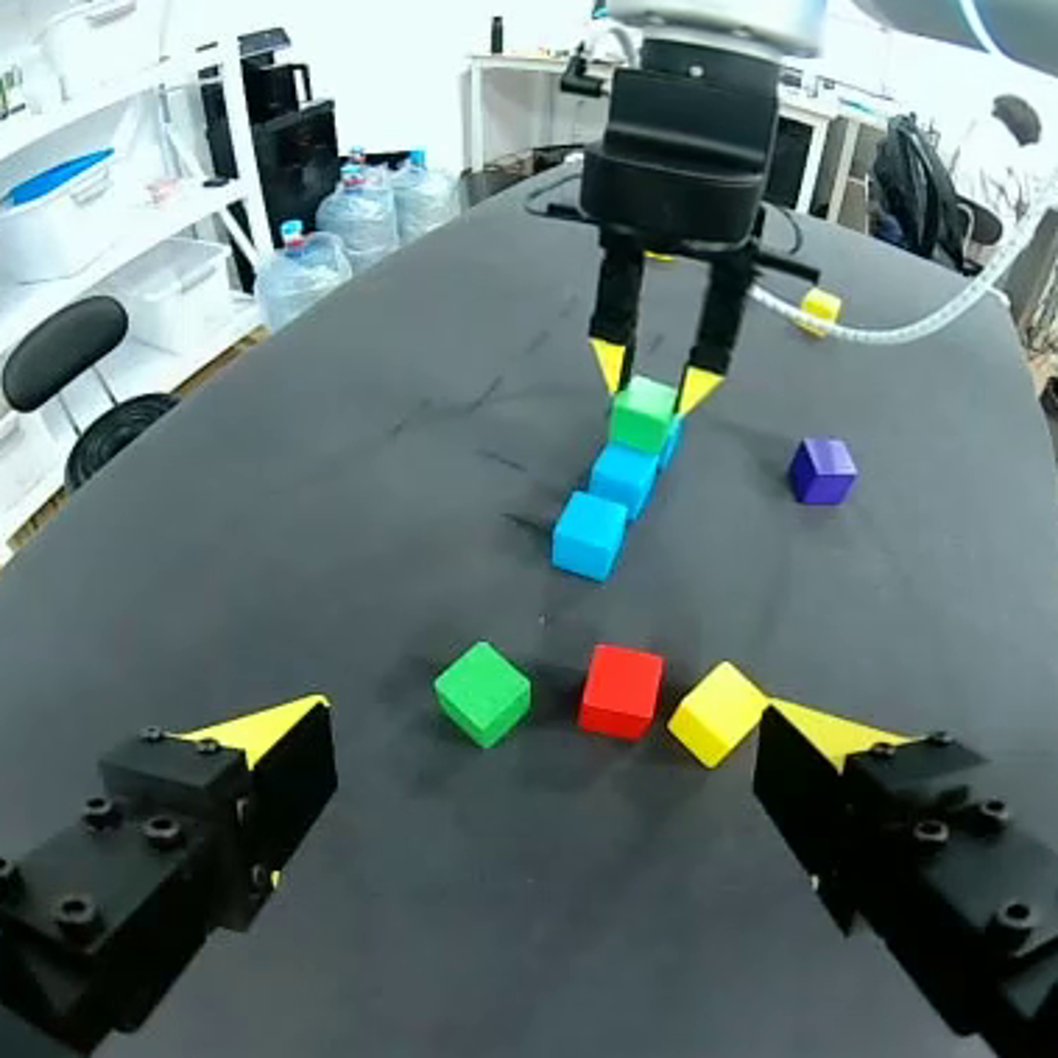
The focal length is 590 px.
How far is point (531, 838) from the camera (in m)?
0.216
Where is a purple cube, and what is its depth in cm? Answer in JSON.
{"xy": [824, 467], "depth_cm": 32.6}
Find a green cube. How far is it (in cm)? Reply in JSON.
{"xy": [481, 690], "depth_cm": 23.3}
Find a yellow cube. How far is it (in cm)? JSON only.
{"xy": [724, 704], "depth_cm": 22.9}
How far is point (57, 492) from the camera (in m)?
1.220
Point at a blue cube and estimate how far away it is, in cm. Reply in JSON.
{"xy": [587, 534], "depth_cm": 29.0}
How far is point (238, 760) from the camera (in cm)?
7.1
